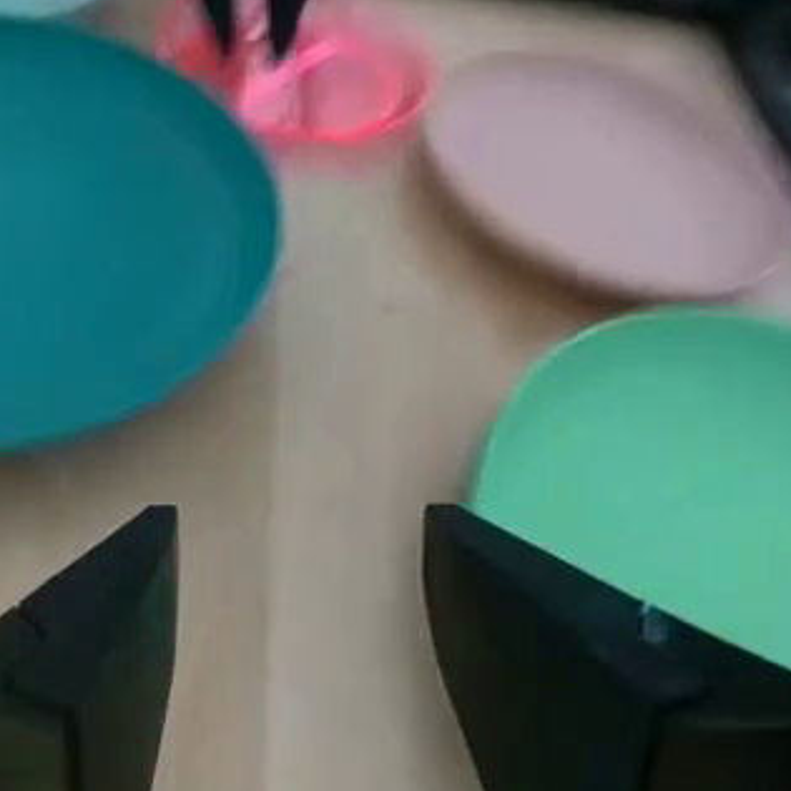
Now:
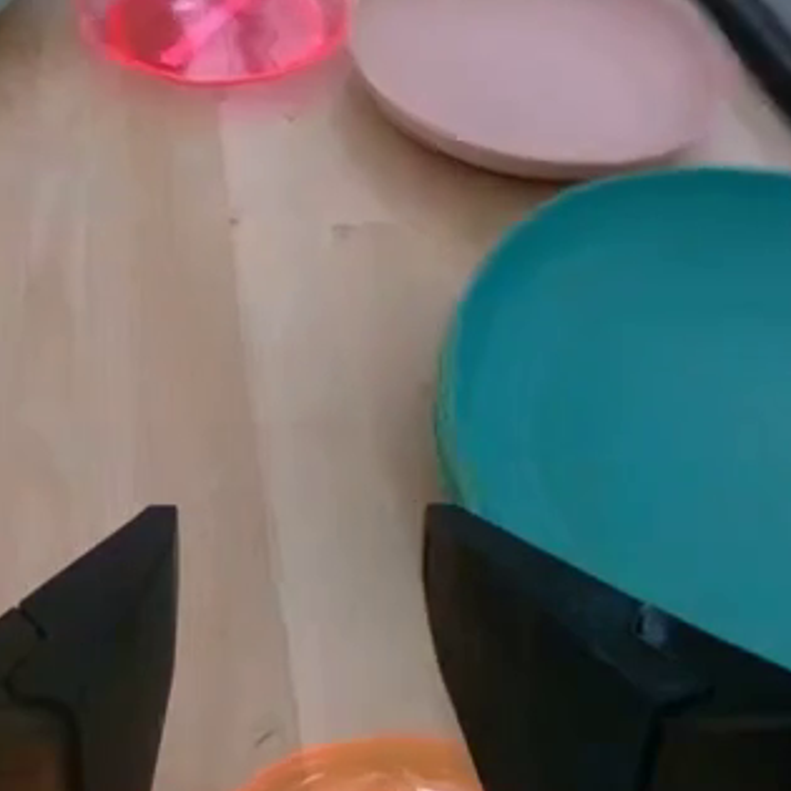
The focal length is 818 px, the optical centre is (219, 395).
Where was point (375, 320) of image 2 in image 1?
[407, 402]
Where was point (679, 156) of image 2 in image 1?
[737, 298]
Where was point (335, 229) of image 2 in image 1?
[380, 302]
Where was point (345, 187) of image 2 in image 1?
[396, 261]
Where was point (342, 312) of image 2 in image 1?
[375, 388]
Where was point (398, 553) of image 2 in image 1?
[397, 652]
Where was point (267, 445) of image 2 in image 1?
[278, 512]
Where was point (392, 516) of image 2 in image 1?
[398, 611]
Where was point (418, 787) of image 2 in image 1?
out of view
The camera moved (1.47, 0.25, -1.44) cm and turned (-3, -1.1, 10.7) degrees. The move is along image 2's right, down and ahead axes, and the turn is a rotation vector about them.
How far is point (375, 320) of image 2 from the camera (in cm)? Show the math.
Match in image 1: (407, 402)
Lens distortion: small
Corrected for the turn = (407, 402) rotated by (3, 1.1, -10.7) degrees = (418, 323)
Shift in x = 418 - 375 = 43 px
Pixels from centre = 418 - 219 = 199 px
Depth = (focal length × move right - pixels from centre × move ahead) / shift = (818 × 1.47 - 199 × (-1.44)) / 43 = (1202.46 - (-286.56)) / 43 = 1489.02 / 43 = 34.6 cm
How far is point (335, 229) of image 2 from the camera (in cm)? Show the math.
Match in image 1: (380, 302)
Lens distortion: small
Corrected for the turn = (380, 302) rotated by (3, 1.1, -10.7) degrees = (373, 228)
Shift in x = 373 - 335 = 38 px
Pixels from centre = 373 - 219 = 154 px
Depth = (focal length × move right - pixels from centre × move ahead) / shift = (818 × 1.47 - 154 × (-1.44)) / 38 = (1202.46 - (-221.76)) / 38 = 1424.22 / 38 = 37.5 cm
